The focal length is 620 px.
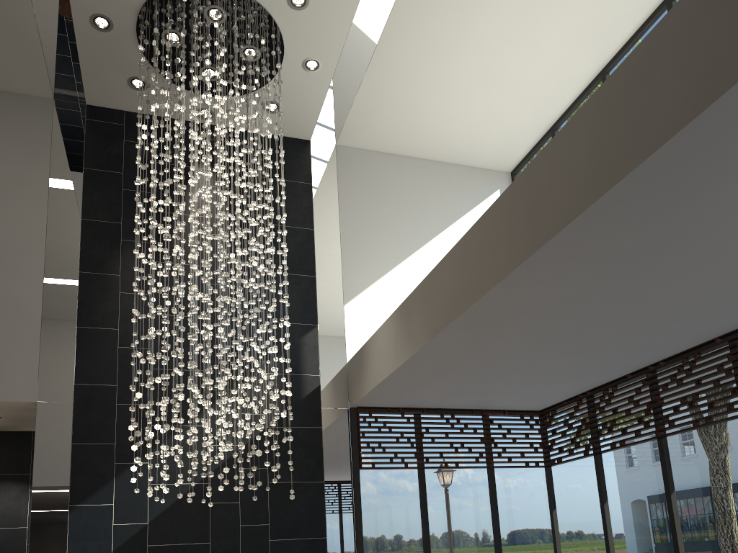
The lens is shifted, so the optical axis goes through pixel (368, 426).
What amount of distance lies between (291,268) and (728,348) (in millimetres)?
4202

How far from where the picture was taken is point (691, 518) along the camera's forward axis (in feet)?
16.9

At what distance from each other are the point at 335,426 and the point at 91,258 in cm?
288

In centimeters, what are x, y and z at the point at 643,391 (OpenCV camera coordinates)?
(247, -31, 559)

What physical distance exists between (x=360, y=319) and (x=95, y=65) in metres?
3.47

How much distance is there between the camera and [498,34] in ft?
18.9

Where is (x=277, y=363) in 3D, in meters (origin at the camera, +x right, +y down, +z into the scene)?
(-0.94, -0.64, 6.38)

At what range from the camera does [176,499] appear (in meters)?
5.79

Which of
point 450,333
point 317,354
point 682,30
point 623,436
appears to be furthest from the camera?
point 317,354

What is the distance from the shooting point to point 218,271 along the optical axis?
481cm

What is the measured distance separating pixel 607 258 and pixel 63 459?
15.5 feet

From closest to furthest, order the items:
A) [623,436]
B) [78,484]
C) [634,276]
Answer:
1. [634,276]
2. [78,484]
3. [623,436]

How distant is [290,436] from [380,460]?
1608mm

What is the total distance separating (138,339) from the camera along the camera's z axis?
599cm

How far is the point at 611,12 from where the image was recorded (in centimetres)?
559

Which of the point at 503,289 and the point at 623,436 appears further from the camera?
the point at 623,436

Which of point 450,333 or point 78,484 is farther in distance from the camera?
point 78,484

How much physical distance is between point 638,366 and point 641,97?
11.0 feet

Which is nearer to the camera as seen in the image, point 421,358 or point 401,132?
point 421,358

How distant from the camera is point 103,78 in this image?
6014 mm

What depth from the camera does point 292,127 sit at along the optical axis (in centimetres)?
684

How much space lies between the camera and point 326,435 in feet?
20.9

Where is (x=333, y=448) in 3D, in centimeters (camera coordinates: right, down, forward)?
(-37, 23, 637)
